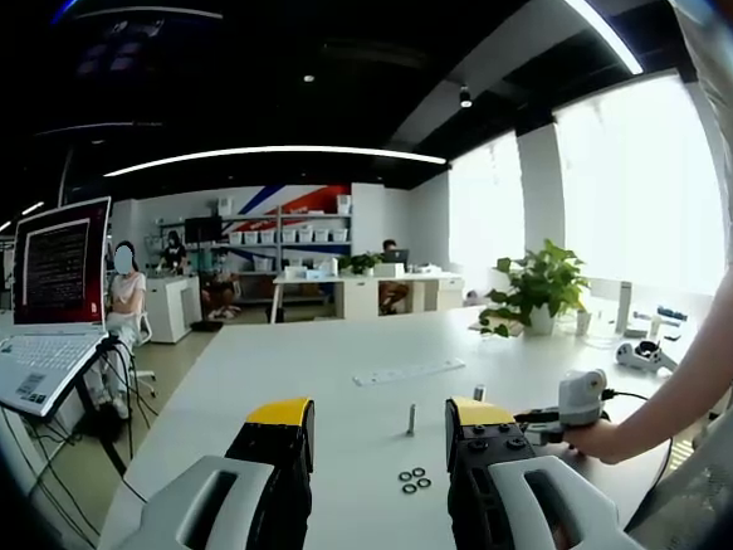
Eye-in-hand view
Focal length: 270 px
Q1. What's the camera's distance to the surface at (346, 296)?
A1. 117.1 in

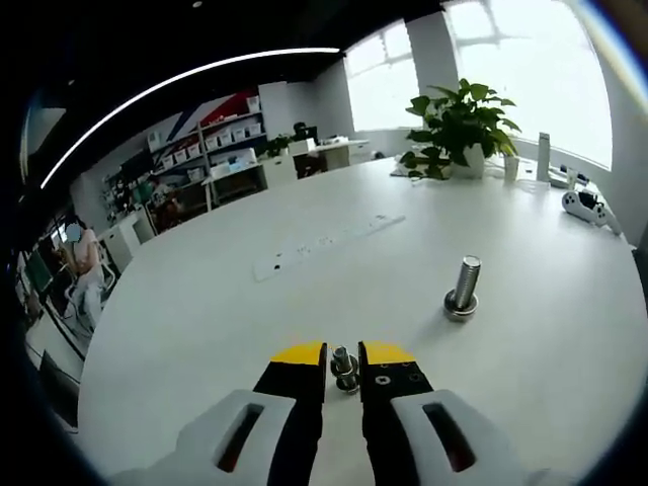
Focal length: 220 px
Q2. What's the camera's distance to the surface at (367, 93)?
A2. 128.5 in

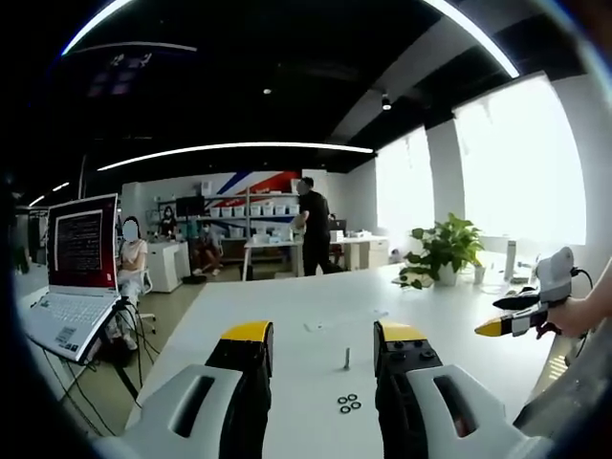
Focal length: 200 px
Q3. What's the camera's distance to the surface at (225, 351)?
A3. 2.8 in

